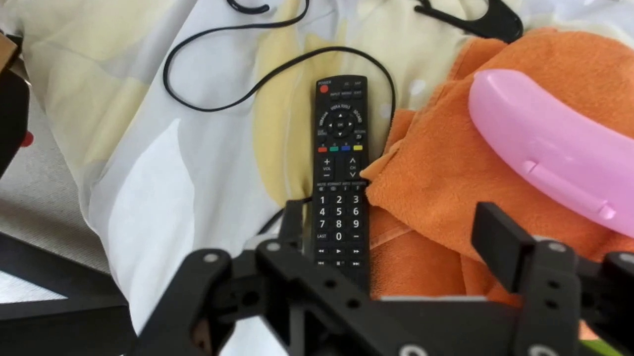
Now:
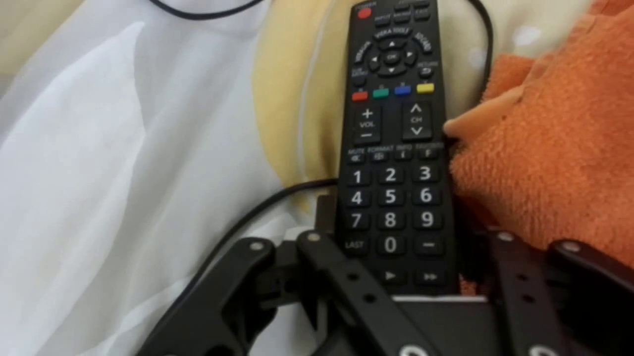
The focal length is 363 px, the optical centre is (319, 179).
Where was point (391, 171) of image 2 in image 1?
[339, 197]
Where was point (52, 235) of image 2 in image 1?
[158, 254]
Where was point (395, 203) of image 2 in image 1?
[341, 215]
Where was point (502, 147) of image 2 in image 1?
[385, 184]
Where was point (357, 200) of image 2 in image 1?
[322, 213]
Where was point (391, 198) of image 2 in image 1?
[339, 212]
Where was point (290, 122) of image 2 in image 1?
[279, 172]
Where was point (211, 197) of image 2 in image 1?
[241, 220]
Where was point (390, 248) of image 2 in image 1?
[338, 238]
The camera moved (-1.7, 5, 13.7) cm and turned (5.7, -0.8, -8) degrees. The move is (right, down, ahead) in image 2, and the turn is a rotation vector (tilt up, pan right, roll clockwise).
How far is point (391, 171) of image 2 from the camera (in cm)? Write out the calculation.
In image 1: (339, 197)
Lens distortion: small
Without the rotation = (339, 197) rotated by (-5.7, 0.8, 8) degrees = (339, 236)
Disparity in y = 236 - 171 = 65 px
Pixels from centre = 236 - 179 = 57 px
Depth = (focal length × move down - pixels from centre × move ahead) / disparity = (363 × 5 - 57 × 13.7) / 65 = (1815 - 780.9) / 65 = 1034.1 / 65 = 15.9 cm
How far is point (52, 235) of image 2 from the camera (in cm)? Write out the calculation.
In image 1: (158, 254)
Lens distortion: small
Without the rotation = (158, 254) rotated by (-5.7, 0.8, 8) degrees = (149, 268)
Disparity in x = 149 - 52 = 97 px
Pixels from centre = 149 - 319 = -170 px
Depth = (focal length × move right - pixels from centre × move ahead) / disparity = (363 × (-1.7) - (-170) × 13.7) / 97 = (-617.1 - (-2329)) / 97 = 1711.9 / 97 = 17.6 cm
